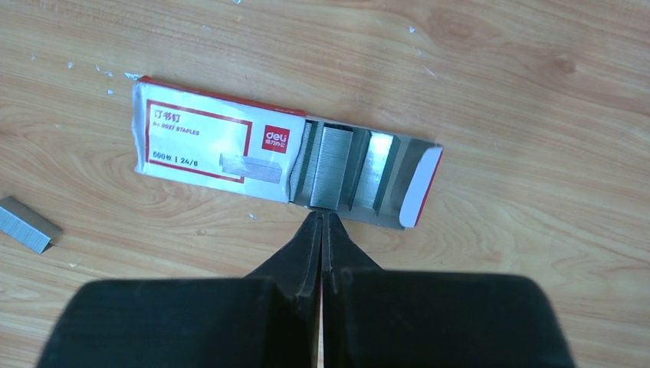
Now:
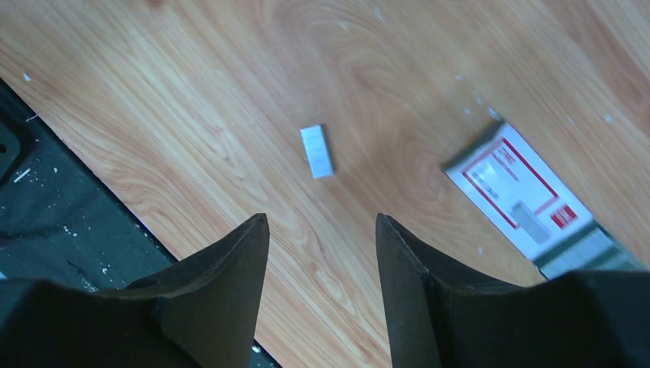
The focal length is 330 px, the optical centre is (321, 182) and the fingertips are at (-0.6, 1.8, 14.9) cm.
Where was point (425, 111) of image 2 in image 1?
[76, 119]
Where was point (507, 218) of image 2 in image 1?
[226, 178]
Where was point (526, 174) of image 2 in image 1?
[202, 122]
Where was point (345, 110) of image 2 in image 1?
[14, 170]
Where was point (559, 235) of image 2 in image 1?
[289, 161]
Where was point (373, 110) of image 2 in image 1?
[34, 151]
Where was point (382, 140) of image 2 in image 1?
[70, 174]
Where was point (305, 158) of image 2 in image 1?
[16, 239]
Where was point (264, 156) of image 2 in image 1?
out of view
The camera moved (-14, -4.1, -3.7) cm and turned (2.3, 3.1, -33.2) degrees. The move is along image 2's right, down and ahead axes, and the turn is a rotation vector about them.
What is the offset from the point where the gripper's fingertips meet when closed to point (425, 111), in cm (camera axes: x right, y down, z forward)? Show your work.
In image 1: (76, 119)
Lens distortion: small
Without the rotation = (76, 119) rotated by (-2.3, -3.1, 33.2) degrees = (126, -1)
Parallax in x = 126 - 425 = -299 px
Pixels from centre = 126 - 321 = -195 px
Depth = (focal length · move right - pixels from centre · move ahead) / parallax = (330 · (-14) - (-195) · (-3.7)) / (-299) = (-4620 - 721.5) / (-299) = -5341.5 / (-299) = 17.9 cm
Right of the camera = (x - centre x) · depth / focal length = (425 - 321) · 17.9 / 330 = 5.6 cm
Down from the camera = (y - centre y) · depth / focal length = (111 - 182) · 17.9 / 330 = -3.9 cm
Offset = (right, down, depth) - fingertips = (5.6, -3.9, 17.9) - (-0.6, 1.8, 14.9) = (6.2, -5.7, 3.0) cm
Would the fingertips close on that exact spot? no
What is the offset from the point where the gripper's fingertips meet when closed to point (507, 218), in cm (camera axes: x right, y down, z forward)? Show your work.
In image 1: (226, 178)
Lens distortion: small
Without the rotation = (226, 178) rotated by (-2.3, -3.1, 33.2) degrees = (222, 133)
Parallax in x = 222 - 507 = -285 px
Pixels from centre = 222 - 321 = -99 px
Depth = (focal length · move right - pixels from centre · move ahead) / parallax = (330 · (-14) - (-99) · (-3.7)) / (-285) = (-4620 - 366.3) / (-285) = -4986.3 / (-285) = 17.5 cm
Right of the camera = (x - centre x) · depth / focal length = (507 - 321) · 17.5 / 330 = 9.9 cm
Down from the camera = (y - centre y) · depth / focal length = (218 - 182) · 17.5 / 330 = 1.9 cm
Offset = (right, down, depth) - fingertips = (9.9, 1.9, 17.5) - (-0.6, 1.8, 14.9) = (10.5, 0.1, 2.6) cm
Would the fingertips close on that exact spot? no
